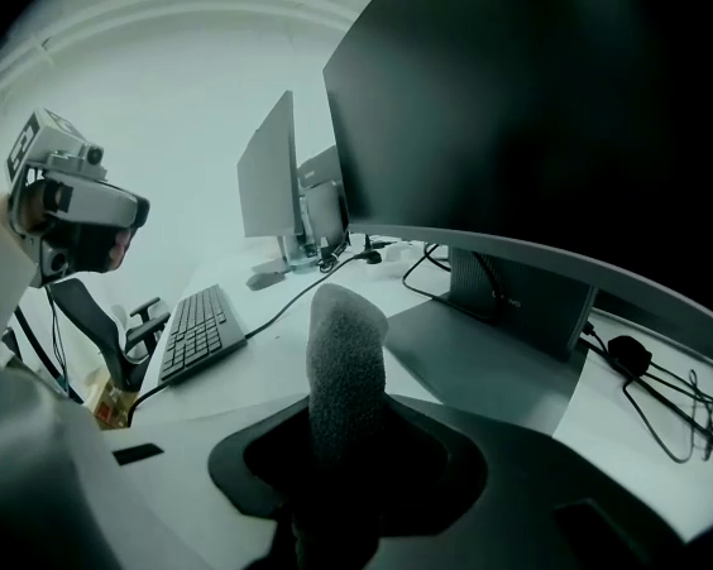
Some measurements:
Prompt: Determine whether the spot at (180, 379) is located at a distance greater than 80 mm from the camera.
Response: yes

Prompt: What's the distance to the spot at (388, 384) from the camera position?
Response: 166 mm

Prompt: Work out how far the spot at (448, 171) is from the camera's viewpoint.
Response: 151 mm

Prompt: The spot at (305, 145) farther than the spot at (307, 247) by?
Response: 939 mm

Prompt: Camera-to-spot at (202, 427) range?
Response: 124 mm

